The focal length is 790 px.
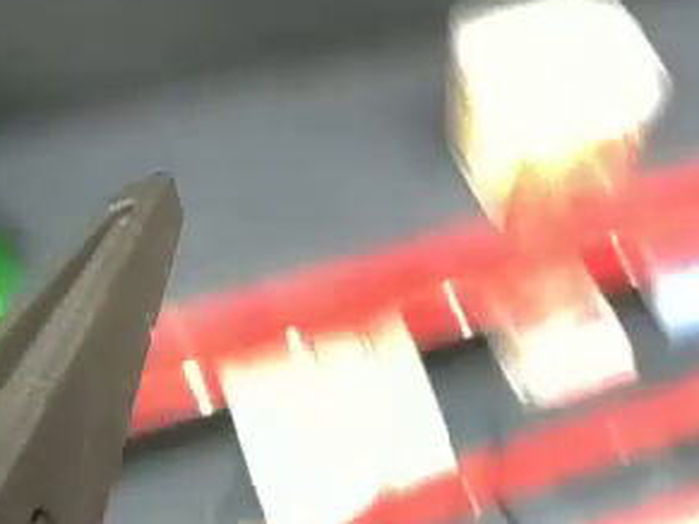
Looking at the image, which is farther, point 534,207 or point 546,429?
point 546,429

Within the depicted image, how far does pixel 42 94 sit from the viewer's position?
46.1 cm

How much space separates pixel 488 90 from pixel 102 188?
208 millimetres

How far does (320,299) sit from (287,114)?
11.6 cm

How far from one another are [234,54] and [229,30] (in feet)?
0.072

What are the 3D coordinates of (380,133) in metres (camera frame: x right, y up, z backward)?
(0.018, 0.070, -0.431)

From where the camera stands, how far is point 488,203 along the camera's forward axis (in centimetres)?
40.4

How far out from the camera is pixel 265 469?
70.2 centimetres

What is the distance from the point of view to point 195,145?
17.08 inches

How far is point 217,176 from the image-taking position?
421 millimetres

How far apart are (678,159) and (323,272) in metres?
0.194

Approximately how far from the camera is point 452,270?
395 millimetres

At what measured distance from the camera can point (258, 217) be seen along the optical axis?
0.404 m

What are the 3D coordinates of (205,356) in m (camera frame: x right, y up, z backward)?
(-0.069, -0.046, -0.395)

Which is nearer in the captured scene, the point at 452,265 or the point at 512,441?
the point at 452,265

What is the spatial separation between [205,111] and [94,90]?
0.068 metres

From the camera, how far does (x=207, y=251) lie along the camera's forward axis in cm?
39.5

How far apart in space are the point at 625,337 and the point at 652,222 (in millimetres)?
417

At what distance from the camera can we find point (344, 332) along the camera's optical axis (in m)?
0.407

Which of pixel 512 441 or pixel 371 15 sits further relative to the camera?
pixel 512 441

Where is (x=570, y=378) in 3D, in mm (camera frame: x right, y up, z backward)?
(219, -115, -766)
